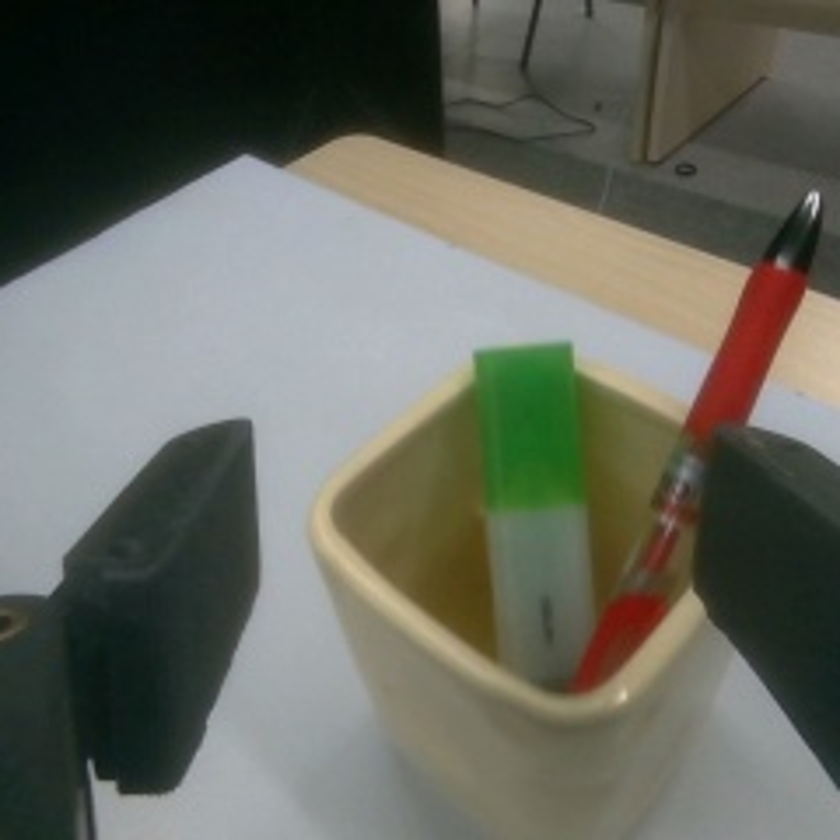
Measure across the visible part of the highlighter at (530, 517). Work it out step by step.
Real size ≈ 2.4 cm
Opposite edges: (489, 521), (587, 513)
Apparent size = √((587 - 489)² + (521 - 513)²) = 98 px
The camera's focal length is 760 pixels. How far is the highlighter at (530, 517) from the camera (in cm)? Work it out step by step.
Distance from the camera = focal length × real size / apparent size = 760 × 2.4 / 98 = 18.6 cm
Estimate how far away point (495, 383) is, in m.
0.180
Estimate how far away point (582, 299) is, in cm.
41.9
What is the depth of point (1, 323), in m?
0.428
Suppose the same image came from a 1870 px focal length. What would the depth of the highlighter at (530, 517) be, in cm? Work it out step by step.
Distance from the camera = focal length × real size / apparent size = 1870 × 2.4 / 98 = 45.8 cm
